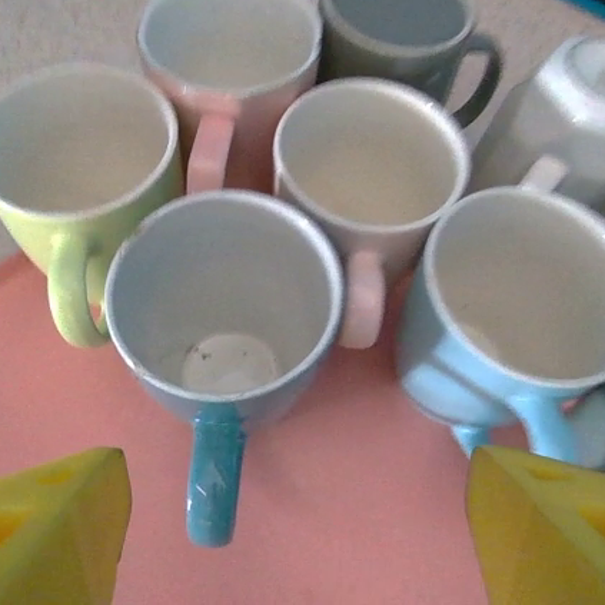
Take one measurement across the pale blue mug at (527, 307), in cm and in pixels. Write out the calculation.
Physical size ≈ 11.5 cm
Endpoints: (454, 437), (584, 208)
Apparent size = sqrt((584 - 454)^2 + (437 - 208)^2) = 263 px
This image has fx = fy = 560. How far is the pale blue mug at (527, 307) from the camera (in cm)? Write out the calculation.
Depth = focal length * physical size / apparent size = 560 * 11.5 / 263 = 24.5 cm
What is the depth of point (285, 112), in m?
0.237
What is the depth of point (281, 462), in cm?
26.5
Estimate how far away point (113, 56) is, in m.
0.401
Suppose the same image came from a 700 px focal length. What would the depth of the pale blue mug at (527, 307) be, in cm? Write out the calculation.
Depth = focal length * physical size / apparent size = 700 * 11.5 / 263 = 30.6 cm
